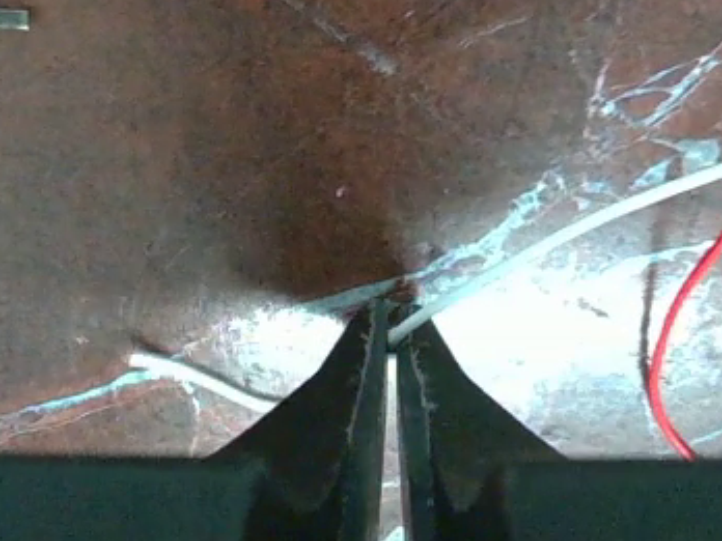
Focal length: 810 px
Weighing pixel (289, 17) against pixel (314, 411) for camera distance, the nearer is pixel (314, 411).
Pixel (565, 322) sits 154 mm from the camera.
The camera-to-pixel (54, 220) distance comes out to 141 mm.
